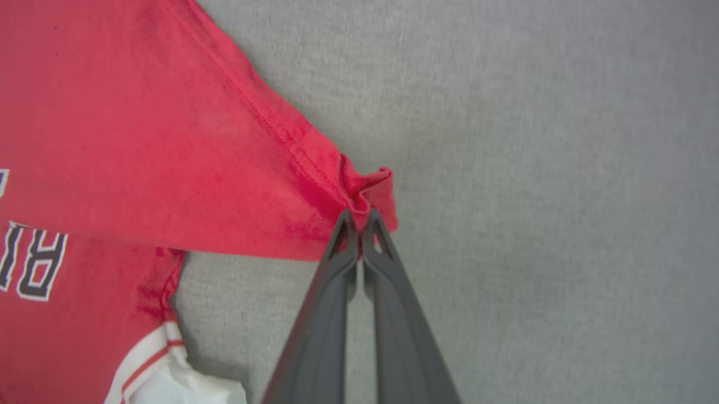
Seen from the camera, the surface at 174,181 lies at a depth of 0.14 m.
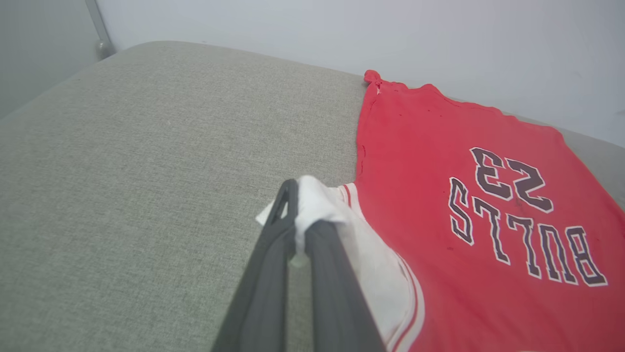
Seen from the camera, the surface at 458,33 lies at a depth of 0.52 m.
